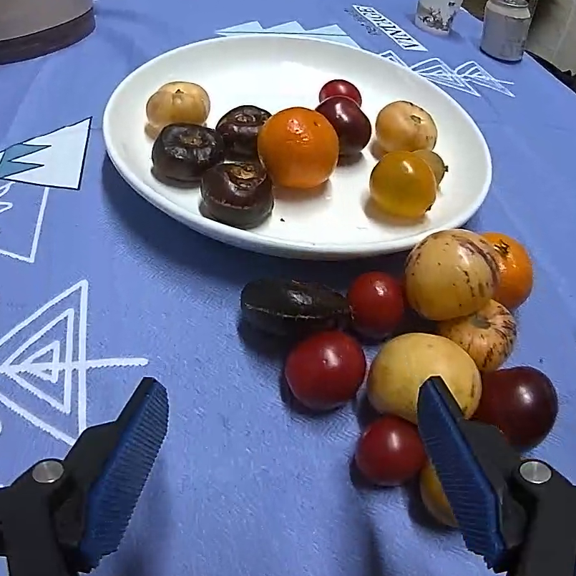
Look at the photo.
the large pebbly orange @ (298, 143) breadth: 1.7 inches
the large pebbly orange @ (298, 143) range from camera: 9.1 inches
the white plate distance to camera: 13.7 inches
